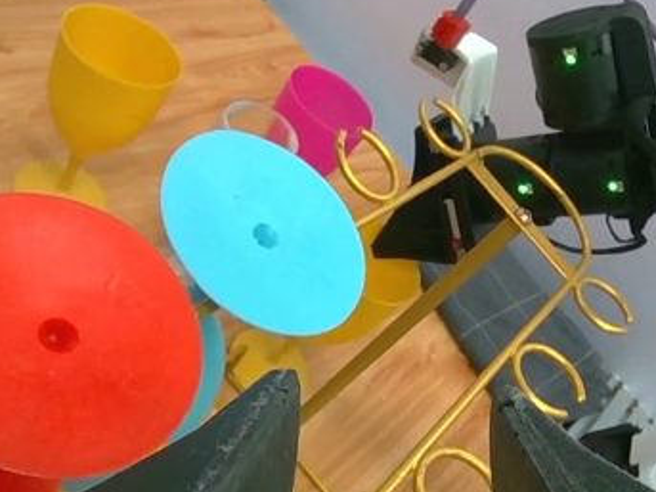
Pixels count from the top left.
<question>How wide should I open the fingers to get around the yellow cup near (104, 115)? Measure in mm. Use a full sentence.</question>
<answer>The real width of the yellow cup near (104, 115) is roughly 77 millimetres.</answer>
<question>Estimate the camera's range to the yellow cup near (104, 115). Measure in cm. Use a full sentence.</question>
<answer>The depth of the yellow cup near (104, 115) is 52.9 centimetres.</answer>
